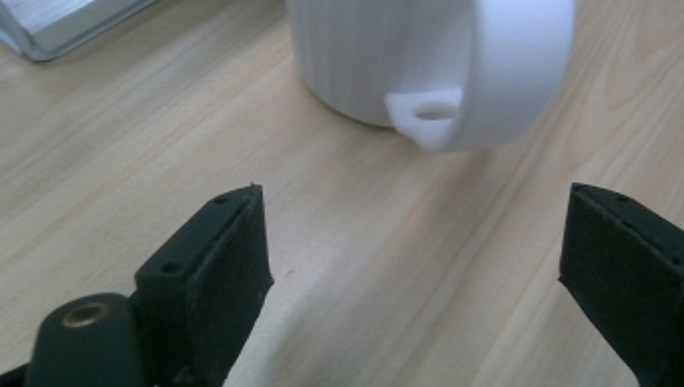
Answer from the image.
Please compute the straight-line distance between the spot at (490, 53) and the spot at (400, 373). (Unit: centimeters) Round it. Say it as you would aloud. -> Nine centimetres
Which object, the spot at (490, 53) or the spot at (508, 279), has more distance to the camera? -> The spot at (508, 279)
Range to the spot at (15, 361) (centimeters)? Round it. Say it as you would aloud. -> Thirteen centimetres
Which object, the spot at (291, 85) or the spot at (400, 373), has more distance to the camera? -> The spot at (291, 85)
